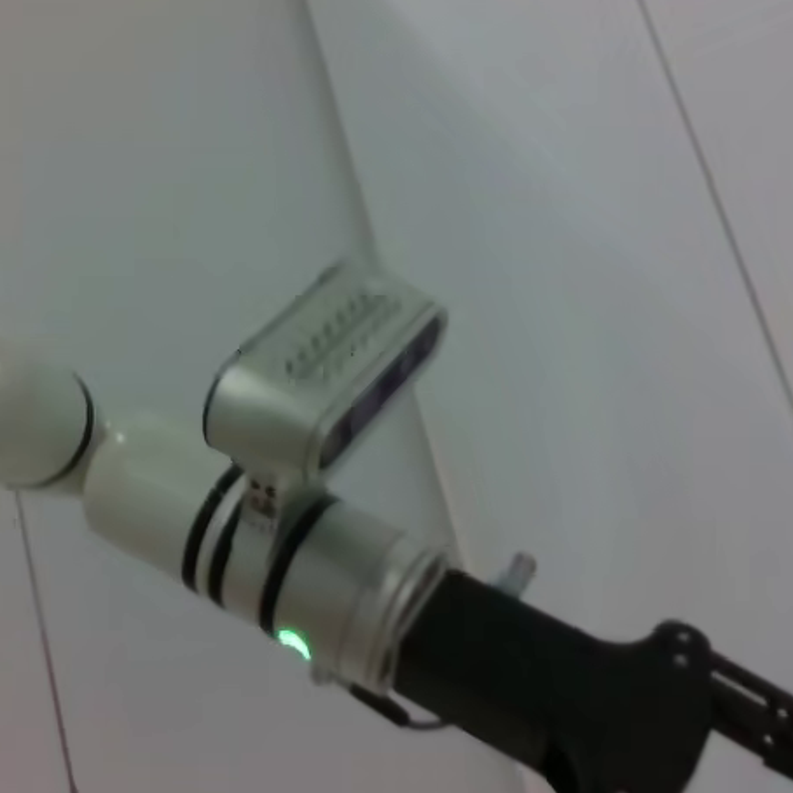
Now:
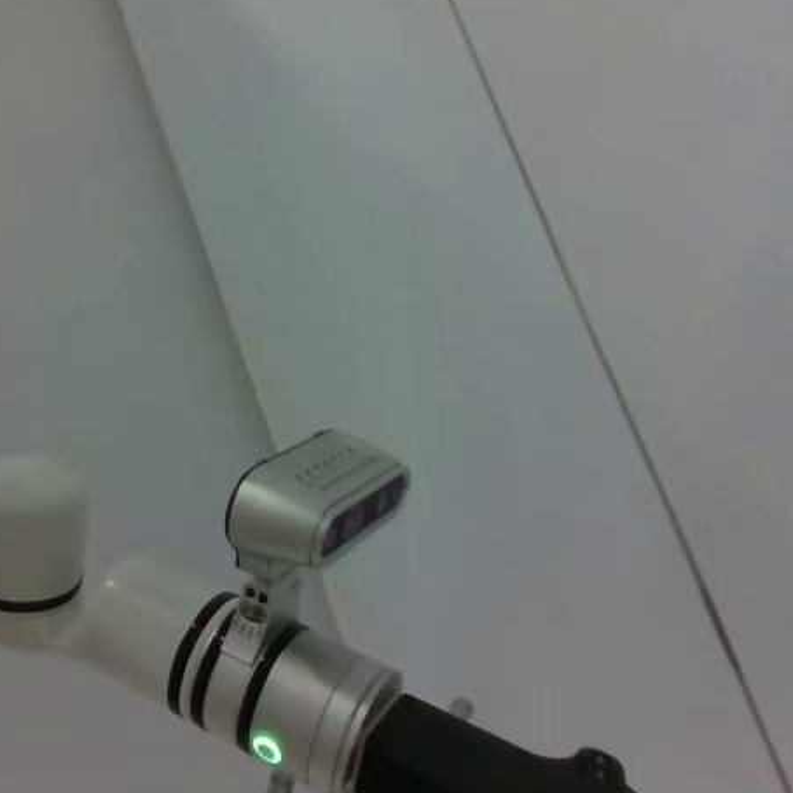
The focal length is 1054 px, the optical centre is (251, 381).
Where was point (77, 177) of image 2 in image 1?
[271, 220]
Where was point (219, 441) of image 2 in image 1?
[388, 491]
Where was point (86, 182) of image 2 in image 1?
[279, 225]
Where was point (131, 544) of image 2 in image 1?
hidden
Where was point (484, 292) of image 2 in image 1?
[685, 376]
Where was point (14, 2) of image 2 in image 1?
[226, 48]
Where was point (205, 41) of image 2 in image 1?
[409, 94]
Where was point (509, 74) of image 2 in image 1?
[731, 155]
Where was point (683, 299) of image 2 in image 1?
out of view
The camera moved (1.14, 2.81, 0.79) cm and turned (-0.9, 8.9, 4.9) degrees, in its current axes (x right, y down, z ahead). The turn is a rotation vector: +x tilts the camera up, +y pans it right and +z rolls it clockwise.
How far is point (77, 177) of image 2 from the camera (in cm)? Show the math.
In image 1: (271, 220)
Lens distortion: small
Without the rotation = (271, 220) rotated by (0.9, -8.9, -4.9) degrees = (92, 207)
Parallax in y = 207 - 177 = 30 px
Pixels from centre = 207 - 381 = -174 px
Depth = (focal length * move down - pixels from centre * move ahead) / parallax = (1054 * 2.81 - (-174) * 0.79) / 30 = (2961.74 - (-137.46)) / 30 = 3099.2 / 30 = 103.3 cm
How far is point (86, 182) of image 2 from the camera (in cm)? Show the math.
In image 1: (279, 225)
Lens distortion: small
Without the rotation = (279, 225) rotated by (0.9, -8.9, -4.9) degrees = (100, 212)
Parallax in y = 212 - 182 = 30 px
Pixels from centre = 212 - 381 = -169 px
Depth = (focal length * move down - pixels from centre * move ahead) / parallax = (1054 * 2.81 - (-169) * 0.79) / 30 = (2961.74 - (-133.51)) / 30 = 3095.25 / 30 = 103.2 cm
